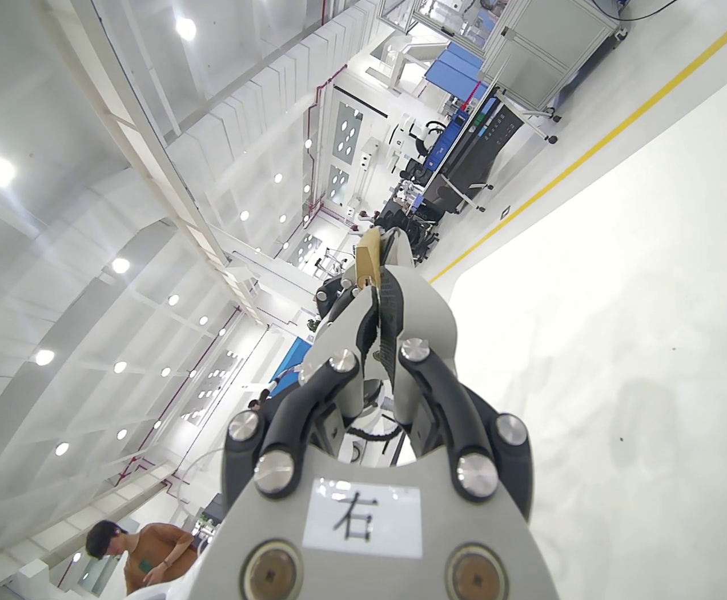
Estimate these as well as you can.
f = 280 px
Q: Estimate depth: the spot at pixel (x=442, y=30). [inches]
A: 90.7 in
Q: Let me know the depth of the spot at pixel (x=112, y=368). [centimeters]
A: 376.0 cm
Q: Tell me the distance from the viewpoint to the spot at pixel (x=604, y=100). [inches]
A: 66.3 in
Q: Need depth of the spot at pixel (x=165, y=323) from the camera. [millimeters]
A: 4487 mm
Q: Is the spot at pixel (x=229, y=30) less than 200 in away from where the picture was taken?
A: yes
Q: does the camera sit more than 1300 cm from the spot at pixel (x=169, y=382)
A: no
